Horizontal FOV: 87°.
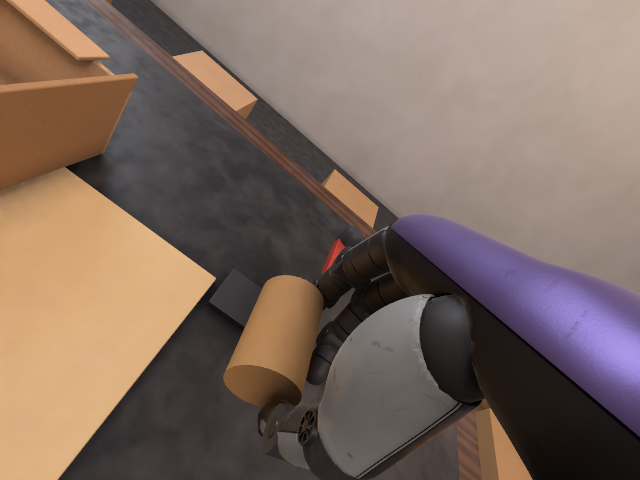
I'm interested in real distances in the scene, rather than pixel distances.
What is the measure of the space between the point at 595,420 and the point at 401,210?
2670 millimetres

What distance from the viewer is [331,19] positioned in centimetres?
206.1

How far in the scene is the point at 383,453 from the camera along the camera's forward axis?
13.5cm

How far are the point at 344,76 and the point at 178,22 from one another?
1.220 m

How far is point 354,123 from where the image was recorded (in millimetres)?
2378

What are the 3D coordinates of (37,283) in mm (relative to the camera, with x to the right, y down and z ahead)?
(-280, 43, 332)

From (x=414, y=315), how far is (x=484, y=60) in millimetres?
2331

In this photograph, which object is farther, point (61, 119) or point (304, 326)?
point (61, 119)

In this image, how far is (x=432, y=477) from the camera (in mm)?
500

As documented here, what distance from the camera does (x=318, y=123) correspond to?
8.032 feet

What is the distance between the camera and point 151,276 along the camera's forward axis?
0.406m

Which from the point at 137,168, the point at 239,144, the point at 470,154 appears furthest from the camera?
the point at 470,154

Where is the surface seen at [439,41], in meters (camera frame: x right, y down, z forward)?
(0.705, -1.172, 1.976)

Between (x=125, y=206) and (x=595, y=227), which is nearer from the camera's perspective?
(x=125, y=206)

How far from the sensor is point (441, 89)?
2112mm

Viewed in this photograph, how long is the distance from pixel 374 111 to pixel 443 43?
553 millimetres

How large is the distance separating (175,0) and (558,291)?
288.1 cm

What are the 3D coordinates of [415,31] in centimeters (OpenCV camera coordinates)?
(56.5, -123.3, 198.0)

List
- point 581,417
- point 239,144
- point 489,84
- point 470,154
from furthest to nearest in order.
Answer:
point 470,154 > point 489,84 > point 239,144 > point 581,417

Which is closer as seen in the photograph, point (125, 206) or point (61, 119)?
point (61, 119)

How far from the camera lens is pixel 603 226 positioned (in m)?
2.312

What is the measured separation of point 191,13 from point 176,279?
99.14 inches

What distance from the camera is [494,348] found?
0.326ft
